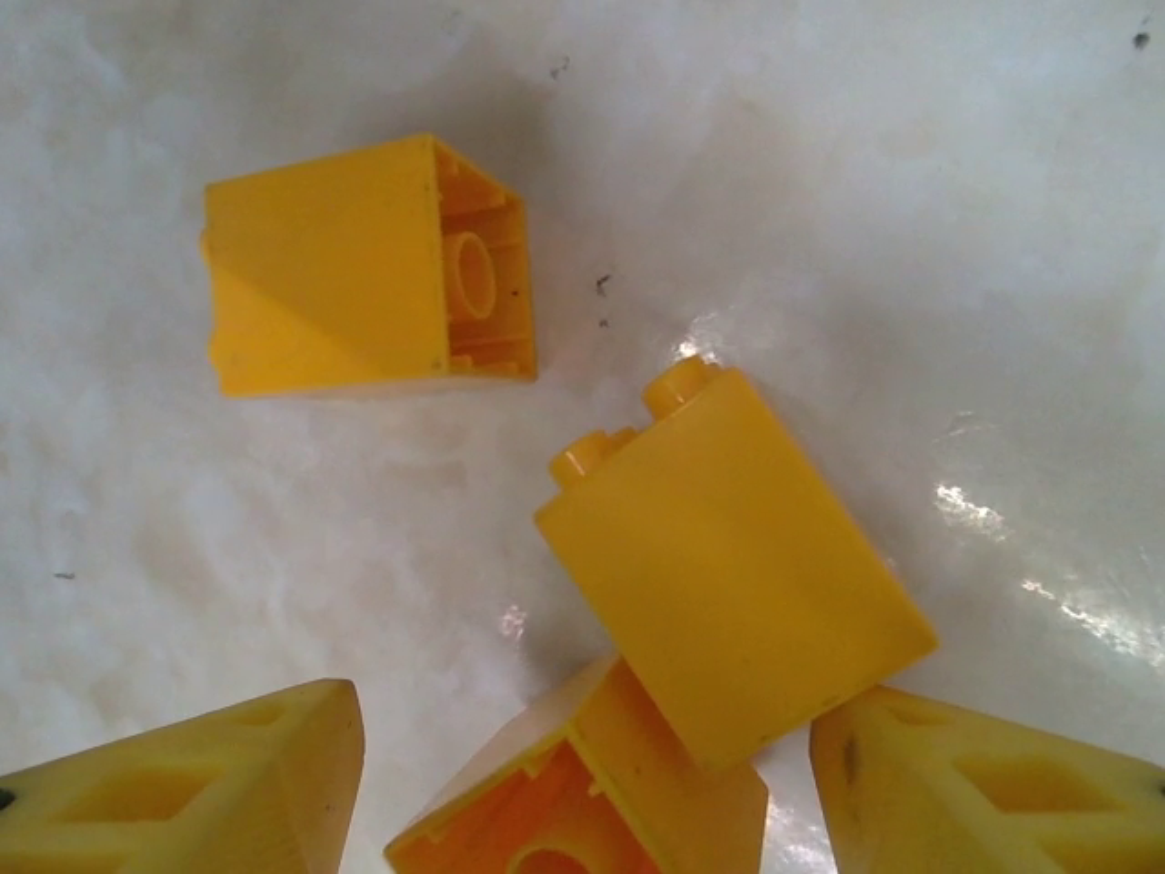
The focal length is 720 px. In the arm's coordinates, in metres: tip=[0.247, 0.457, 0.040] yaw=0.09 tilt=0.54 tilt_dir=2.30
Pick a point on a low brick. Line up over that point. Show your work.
Low brick: pixel (583, 811)
Going straight down, the gripper lands at: (587, 715)
Offset right in the image ≈ 0.000 m
Offset up in the image ≈ -0.013 m
Image right, in the arm's axes = (cos(yaw), sin(yaw)) = (cos(0.09), sin(0.09)) = (0.996, 0.090)
Image up, in the arm's axes = (-sin(yaw), cos(yaw)) = (-0.090, 0.996)
Move = offset right · image right + offset up · image up = 0.000 · (0.996, 0.090) + (-0.013) · (-0.090, 0.996) = (0.001, -0.013) m
New position = tip + move = (0.247, 0.457) + (0.001, -0.013) = (0.248, 0.444) m
Length of the move = √(0.001² + (-0.013)²) = 0.013 m
Lined up before moving (within 0.02 m)? 0.013 < 0.02, so yes
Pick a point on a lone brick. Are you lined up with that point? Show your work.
Lone brick: pixel (374, 264)
Going straight down, the gripper lands at: (587, 715)
Offset right in the image ≈ -0.028 m
Offset up in the image ≈ 0.059 m
Image right, in the arm's axes = (cos(yaw), sin(yaw)) = (cos(0.09), sin(0.09)) = (0.996, 0.090)
Image up, in the arm's axes = (-sin(yaw), cos(yaw)) = (-0.090, 0.996)
Move = offset right · image right + offset up · image up = -0.028 · (0.996, 0.090) + 0.059 · (-0.090, 0.996) = (-0.033, 0.056) m
New position = tip + move = (0.247, 0.457) + (-0.033, 0.056) = (0.214, 0.513) m
Length of the move = √((-0.033)² + 0.056²) = 0.065 m
Lined up (within 0.02 m)? 0.065 ≥ 0.02, so no
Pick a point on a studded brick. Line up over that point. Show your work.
Studded brick: pixel (729, 556)
Going straight down, the gripper lands at: (587, 715)
Offset right in the image ≈ 0.019 m
Offset up in the image ≈ 0.022 m
Image right, in the arm's axes = (cos(yaw), sin(yaw)) = (cos(0.09), sin(0.09)) = (0.996, 0.090)
Image up, in the arm's axes = (-sin(yaw), cos(yaw)) = (-0.090, 0.996)
Move = offset right · image right + offset up · image up = 0.019 · (0.996, 0.090) + 0.022 · (-0.090, 0.996) = (0.017, 0.024) m
New position = tip + move = (0.247, 0.457) + (0.017, 0.024) = (0.264, 0.481) m
Length of the move = √(0.017² + 0.024²) = 0.029 m
Lined up before moving (within 0.02 m)? 0.029 ≥ 0.02, so no
